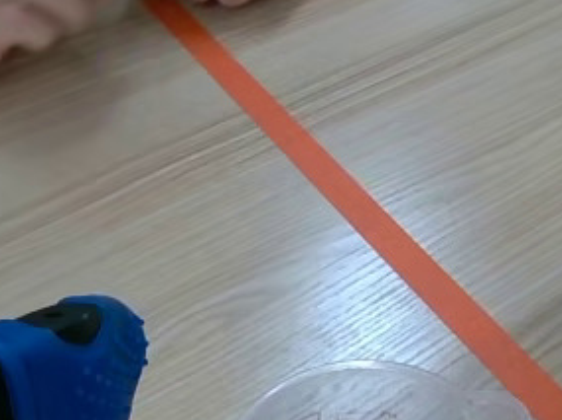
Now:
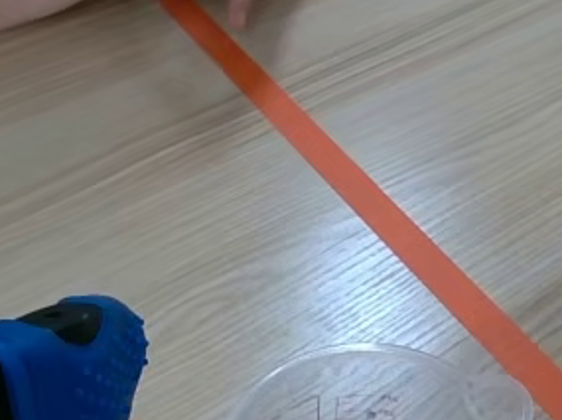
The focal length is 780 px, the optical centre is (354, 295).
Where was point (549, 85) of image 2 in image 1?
[547, 103]
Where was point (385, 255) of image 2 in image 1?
[385, 272]
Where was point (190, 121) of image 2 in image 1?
[191, 138]
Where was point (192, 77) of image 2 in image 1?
[193, 95]
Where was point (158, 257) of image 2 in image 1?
[159, 273]
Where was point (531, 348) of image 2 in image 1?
[530, 364]
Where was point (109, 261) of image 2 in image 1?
[110, 277]
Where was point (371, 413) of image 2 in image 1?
out of view
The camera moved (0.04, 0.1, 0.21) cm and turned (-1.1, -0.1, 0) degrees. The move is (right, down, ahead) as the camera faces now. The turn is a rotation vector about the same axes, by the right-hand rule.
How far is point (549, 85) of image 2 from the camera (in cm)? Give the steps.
Same point in image 1: (547, 103)
Lens distortion: small
With the camera's turn undone = (547, 103) rotated by (1.1, 0.1, 0) degrees = (549, 87)
Shift in y = 87 - 85 = 2 px, too small to triangulate
Estimated depth ~ 44.6 cm
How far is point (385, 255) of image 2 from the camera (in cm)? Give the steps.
Same point in image 1: (385, 272)
Lens distortion: small
With the camera's turn undone = (385, 272) rotated by (1.1, 0.1, 0) degrees = (386, 257)
Shift in y = 257 - 255 = 2 px, too small to triangulate
Estimated depth ~ 37.0 cm
